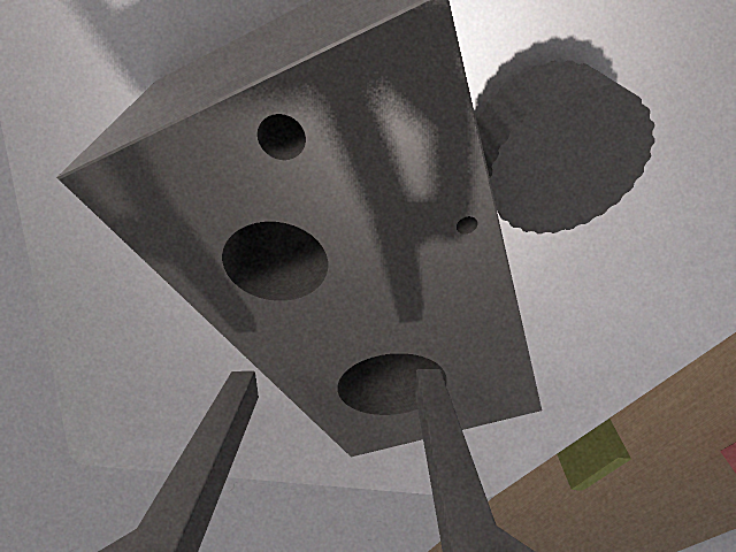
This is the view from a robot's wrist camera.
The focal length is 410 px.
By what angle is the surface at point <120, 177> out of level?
0°

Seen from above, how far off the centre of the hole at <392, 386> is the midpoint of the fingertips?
0.04 metres

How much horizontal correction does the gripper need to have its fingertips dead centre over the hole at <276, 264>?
0.03 metres

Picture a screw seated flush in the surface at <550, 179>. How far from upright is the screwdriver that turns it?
0°

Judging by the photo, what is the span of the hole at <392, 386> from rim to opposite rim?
0.04 metres

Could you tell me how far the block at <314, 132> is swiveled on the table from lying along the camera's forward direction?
18°

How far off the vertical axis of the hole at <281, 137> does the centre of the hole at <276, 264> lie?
0.04 metres

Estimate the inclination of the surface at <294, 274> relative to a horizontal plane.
90°

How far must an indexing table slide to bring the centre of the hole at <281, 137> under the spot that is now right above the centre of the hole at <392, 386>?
0.10 metres

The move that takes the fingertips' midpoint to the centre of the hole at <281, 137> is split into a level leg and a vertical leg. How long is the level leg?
0.07 metres

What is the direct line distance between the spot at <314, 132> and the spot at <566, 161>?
0.10 metres

